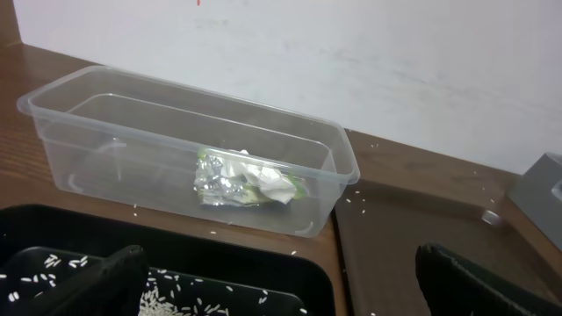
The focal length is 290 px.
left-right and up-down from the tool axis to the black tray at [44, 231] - left: 20 centimetres / down: 9 centimetres
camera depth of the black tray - 23 centimetres
